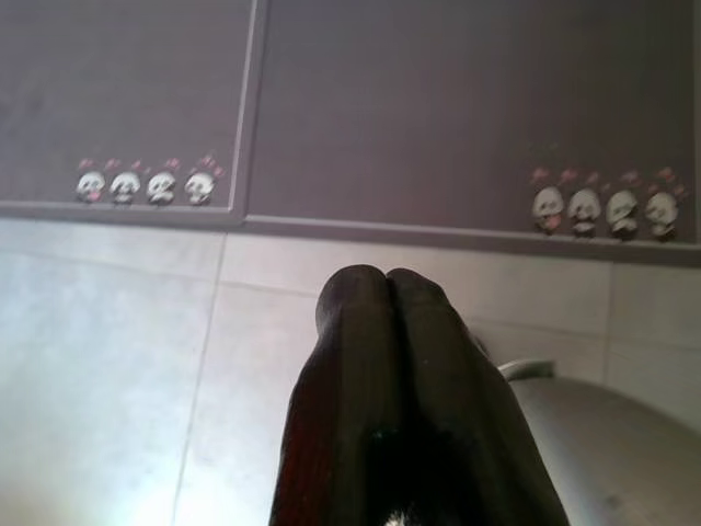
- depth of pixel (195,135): 705mm
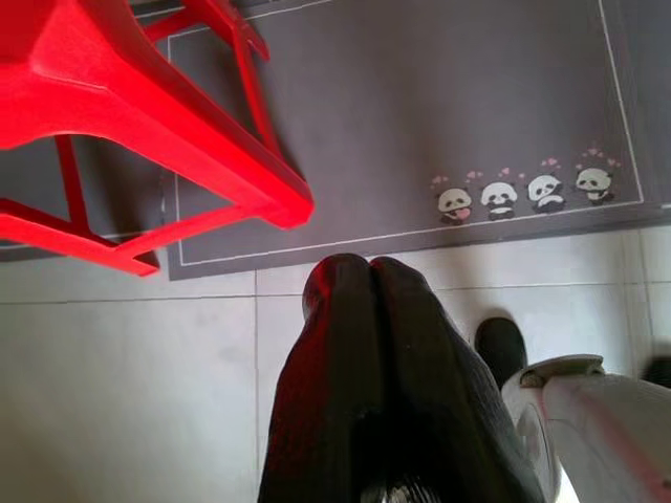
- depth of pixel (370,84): 663mm
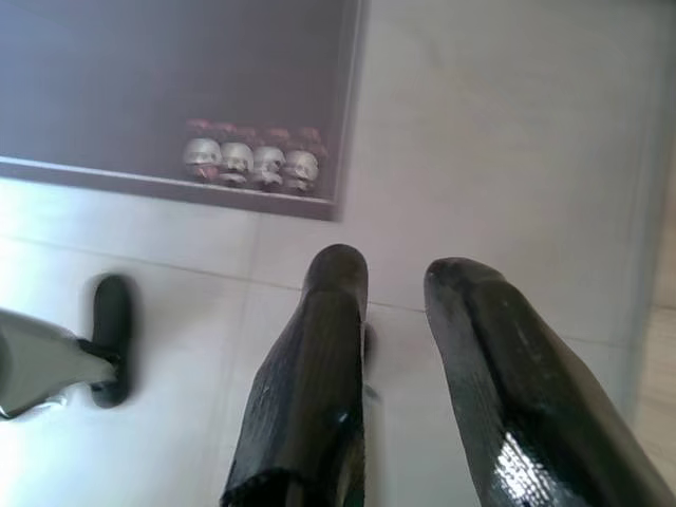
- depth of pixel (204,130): 626mm
